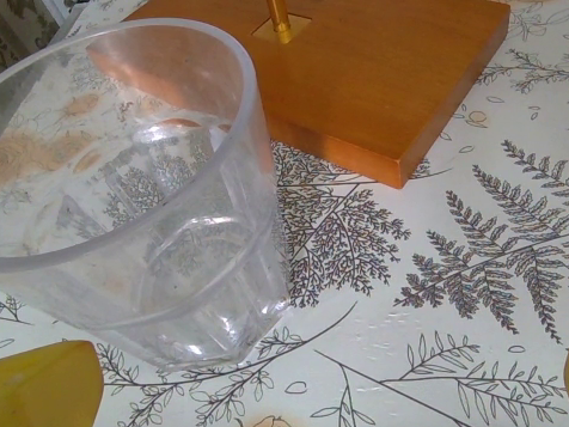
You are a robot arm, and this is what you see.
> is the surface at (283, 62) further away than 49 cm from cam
No.
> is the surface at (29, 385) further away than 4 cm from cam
Yes.
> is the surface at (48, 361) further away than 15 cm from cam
No.
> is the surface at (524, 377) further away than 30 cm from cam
No.
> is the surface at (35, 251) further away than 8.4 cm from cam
Yes.
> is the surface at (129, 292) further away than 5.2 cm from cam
Yes.
